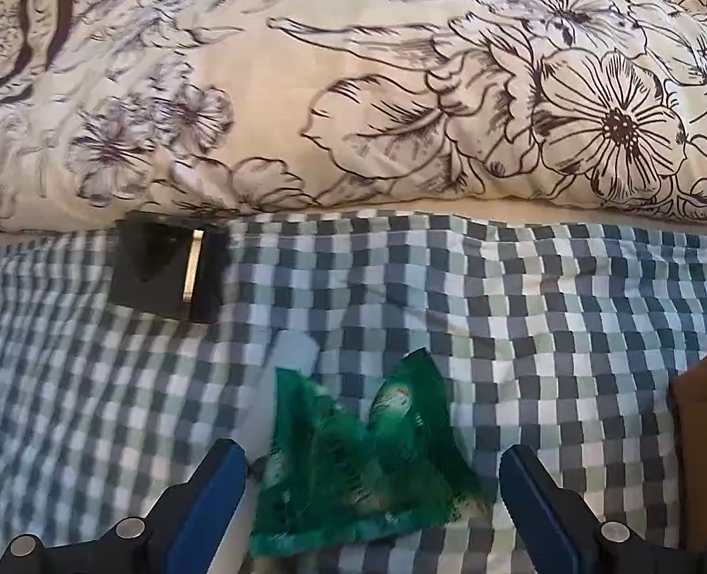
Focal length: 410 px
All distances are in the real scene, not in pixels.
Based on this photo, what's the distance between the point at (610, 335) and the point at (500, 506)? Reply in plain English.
Around 9.1 centimeters.
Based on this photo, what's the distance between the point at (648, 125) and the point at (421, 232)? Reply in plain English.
Around 13.4 centimeters.
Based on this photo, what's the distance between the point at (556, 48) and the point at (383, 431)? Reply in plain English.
Around 19.0 centimeters.
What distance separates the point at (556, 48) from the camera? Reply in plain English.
The depth is 15.8 centimeters.
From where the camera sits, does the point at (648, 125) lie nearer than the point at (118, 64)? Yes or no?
Yes.
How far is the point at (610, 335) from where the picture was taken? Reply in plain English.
That's 15.9 centimeters.
